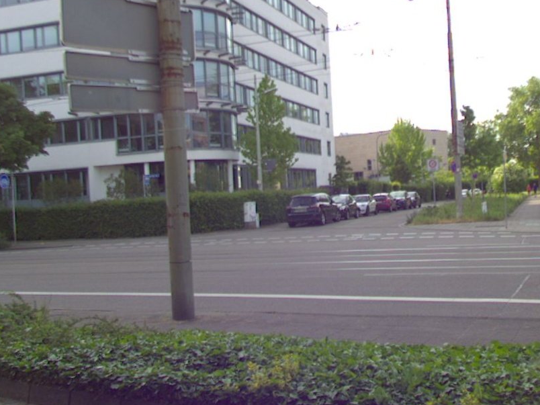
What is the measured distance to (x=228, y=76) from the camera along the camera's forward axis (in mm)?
43606

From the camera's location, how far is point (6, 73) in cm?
4584

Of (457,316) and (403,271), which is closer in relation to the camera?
(457,316)

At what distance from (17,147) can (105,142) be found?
1214cm

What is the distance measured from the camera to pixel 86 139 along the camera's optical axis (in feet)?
143

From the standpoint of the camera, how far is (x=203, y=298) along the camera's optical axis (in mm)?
12197

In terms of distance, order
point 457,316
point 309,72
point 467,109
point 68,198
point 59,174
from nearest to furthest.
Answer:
point 457,316
point 467,109
point 68,198
point 59,174
point 309,72

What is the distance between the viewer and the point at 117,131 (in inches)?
1752

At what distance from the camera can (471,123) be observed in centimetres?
3854

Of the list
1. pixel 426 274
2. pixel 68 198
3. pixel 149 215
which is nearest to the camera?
pixel 426 274

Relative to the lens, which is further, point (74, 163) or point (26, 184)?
point (26, 184)

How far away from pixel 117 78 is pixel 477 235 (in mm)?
18126

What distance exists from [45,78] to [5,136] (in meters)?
13.3

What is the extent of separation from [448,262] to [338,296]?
4904 millimetres

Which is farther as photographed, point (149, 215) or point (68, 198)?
point (68, 198)

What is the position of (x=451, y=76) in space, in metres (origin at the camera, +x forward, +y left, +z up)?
(29.97, -8.26, 5.55)

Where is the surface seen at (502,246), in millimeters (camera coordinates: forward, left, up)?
(18730, -6648, -1215)

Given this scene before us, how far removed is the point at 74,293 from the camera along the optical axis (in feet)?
47.5

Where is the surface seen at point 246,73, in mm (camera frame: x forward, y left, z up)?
(53427, 1756, 9941)

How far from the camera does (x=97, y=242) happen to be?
3290cm

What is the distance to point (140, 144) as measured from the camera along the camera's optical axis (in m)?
46.0

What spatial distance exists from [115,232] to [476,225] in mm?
17115

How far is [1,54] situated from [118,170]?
37.9ft
